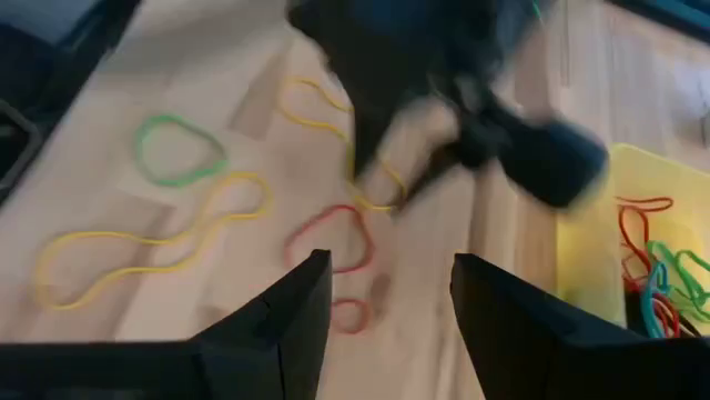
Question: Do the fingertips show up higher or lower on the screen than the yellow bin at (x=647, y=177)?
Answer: The fingertips are lower in the picture.

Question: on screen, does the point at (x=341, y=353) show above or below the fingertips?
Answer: The point at (x=341, y=353) appears below the fingertips in the image.

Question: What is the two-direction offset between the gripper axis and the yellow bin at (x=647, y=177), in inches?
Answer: Move 9.4 inches to the right and 1.3 inches down.

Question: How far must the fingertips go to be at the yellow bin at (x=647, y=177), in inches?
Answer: 12.4 inches from the fingertips.

